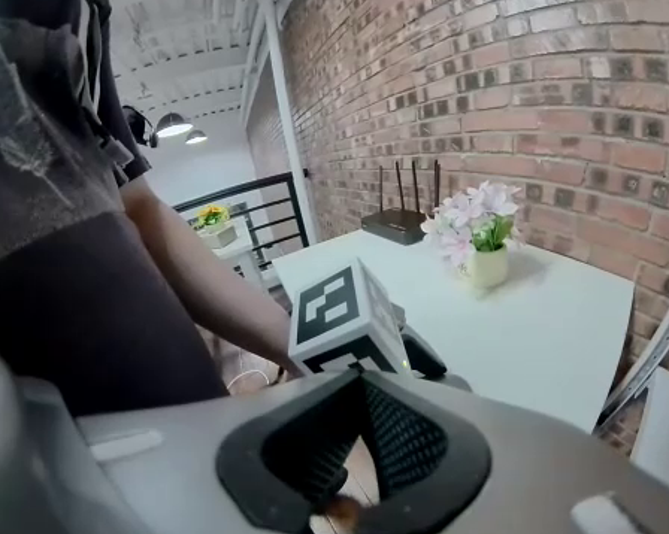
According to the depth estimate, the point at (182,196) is 4.48 meters from the camera.
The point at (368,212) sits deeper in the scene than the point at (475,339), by 0.96 meters.
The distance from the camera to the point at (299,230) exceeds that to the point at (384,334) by 2.03 meters.
